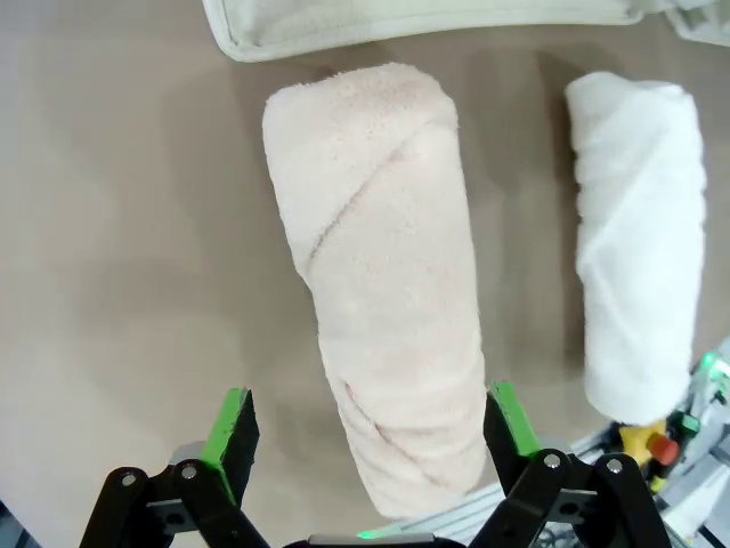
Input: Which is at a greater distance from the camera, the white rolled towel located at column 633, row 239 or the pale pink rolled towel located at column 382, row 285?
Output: The white rolled towel is further.
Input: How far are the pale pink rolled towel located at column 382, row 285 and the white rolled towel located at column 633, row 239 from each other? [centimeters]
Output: ~14.1 cm
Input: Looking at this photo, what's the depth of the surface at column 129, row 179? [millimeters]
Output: Close to 174 mm.
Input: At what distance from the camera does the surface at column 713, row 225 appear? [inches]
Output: Looks like 10.7 in.
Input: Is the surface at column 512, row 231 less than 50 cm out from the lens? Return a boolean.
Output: true
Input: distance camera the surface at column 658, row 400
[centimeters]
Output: Around 20.4 cm.
